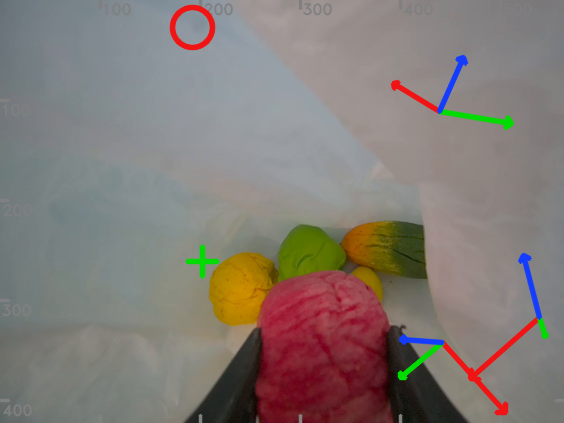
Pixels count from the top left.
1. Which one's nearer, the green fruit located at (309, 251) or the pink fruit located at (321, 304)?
The closer one is the pink fruit.
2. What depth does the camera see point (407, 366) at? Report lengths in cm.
Approximately 6.1 cm.
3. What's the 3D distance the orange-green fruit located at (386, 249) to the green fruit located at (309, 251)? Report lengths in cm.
Straight line: 7.9 cm.
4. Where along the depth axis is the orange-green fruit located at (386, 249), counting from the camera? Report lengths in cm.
About 23.0 cm.
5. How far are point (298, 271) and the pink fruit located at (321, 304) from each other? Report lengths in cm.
approx 14.3 cm
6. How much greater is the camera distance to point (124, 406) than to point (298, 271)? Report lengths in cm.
Something like 6.0 cm.
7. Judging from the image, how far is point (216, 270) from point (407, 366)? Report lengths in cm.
It comes to 22.2 cm.
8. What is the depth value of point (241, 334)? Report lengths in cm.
27.8 cm or so.
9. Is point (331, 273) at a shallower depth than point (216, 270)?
Yes.
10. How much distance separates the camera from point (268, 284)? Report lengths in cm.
Maybe 24.6 cm.
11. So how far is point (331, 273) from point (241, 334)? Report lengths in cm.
Around 21.2 cm, point to point.
